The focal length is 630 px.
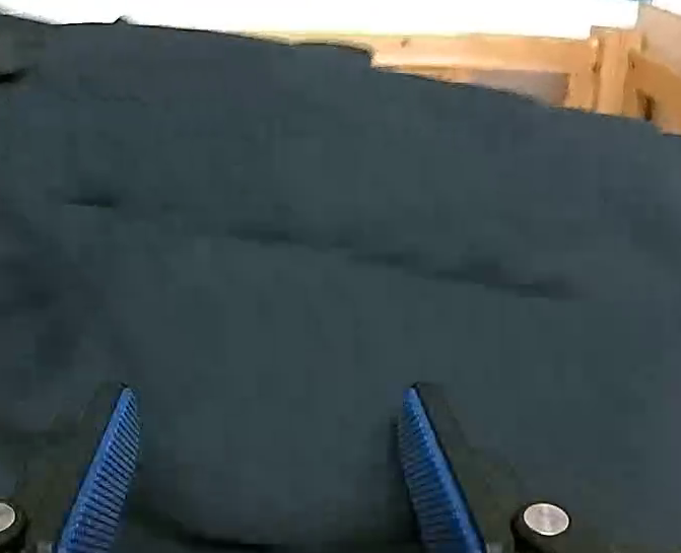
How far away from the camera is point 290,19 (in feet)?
3.04

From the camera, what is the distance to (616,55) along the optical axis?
858mm

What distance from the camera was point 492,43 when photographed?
2.899 ft

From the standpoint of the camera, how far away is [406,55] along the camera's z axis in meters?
0.90

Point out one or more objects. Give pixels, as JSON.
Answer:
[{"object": "large dark navy padded jacket", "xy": [359, 245]}]

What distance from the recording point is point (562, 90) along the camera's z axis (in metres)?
0.93

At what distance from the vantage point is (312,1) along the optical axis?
35.88 inches

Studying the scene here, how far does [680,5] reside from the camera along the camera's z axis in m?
0.89

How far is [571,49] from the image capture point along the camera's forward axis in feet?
2.89
